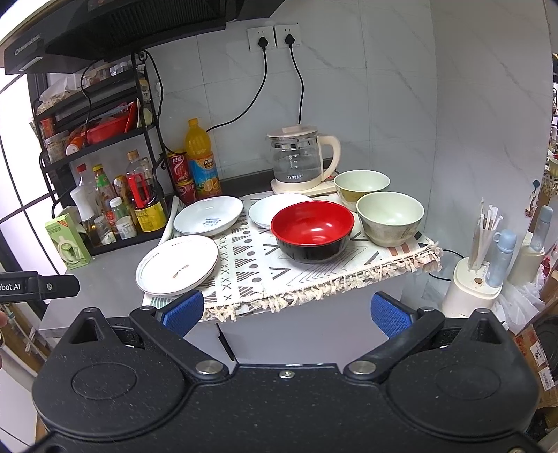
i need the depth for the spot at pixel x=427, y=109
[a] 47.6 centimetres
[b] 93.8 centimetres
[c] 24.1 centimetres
[b] 93.8 centimetres
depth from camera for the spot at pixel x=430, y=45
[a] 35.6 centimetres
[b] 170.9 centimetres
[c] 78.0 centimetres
[c] 78.0 centimetres
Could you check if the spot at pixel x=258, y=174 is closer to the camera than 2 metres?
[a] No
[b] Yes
[b] Yes
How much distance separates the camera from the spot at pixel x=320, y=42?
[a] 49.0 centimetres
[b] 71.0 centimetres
[b] 71.0 centimetres
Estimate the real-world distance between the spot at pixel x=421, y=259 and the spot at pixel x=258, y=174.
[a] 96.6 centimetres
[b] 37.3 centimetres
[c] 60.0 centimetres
[c] 60.0 centimetres
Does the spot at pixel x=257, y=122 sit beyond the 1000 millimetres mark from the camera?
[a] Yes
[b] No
[b] No
